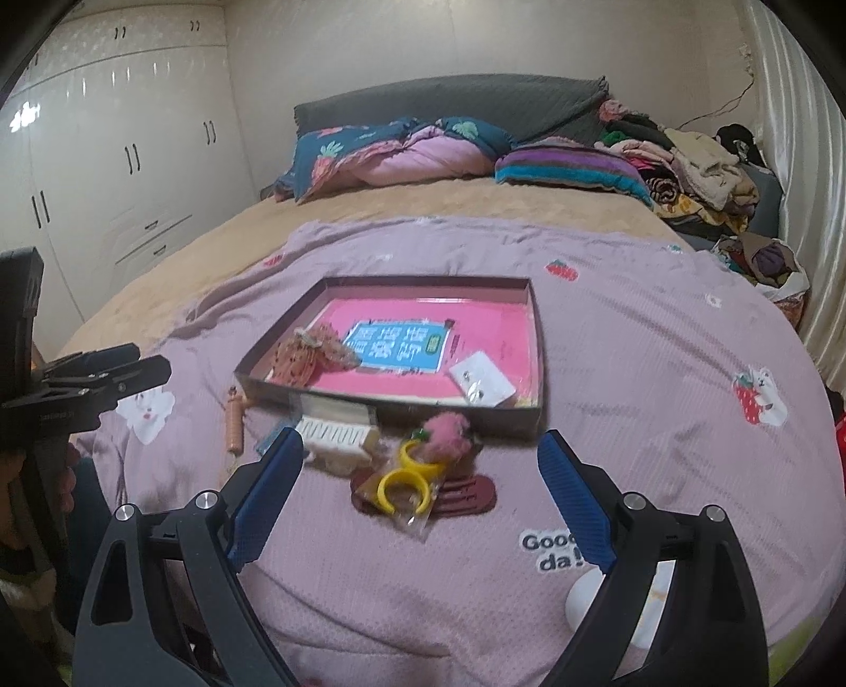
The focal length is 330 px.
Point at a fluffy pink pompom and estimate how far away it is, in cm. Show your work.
Location: (448, 444)
Edges: (444, 412), (444, 462)
Size in the image = 462 - 412 = 50 px
Actual size ~ 3.7 cm
Distance from the camera = focal length * actual size / size in the image = 330 * 3.7 / 50 = 24.4 cm
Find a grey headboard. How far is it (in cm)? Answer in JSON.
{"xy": [530, 105], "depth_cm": 150.0}
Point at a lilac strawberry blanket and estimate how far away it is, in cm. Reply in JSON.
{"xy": [680, 382], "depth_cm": 26.8}
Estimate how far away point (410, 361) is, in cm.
35.1
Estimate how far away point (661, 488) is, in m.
0.19
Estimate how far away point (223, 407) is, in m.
0.32
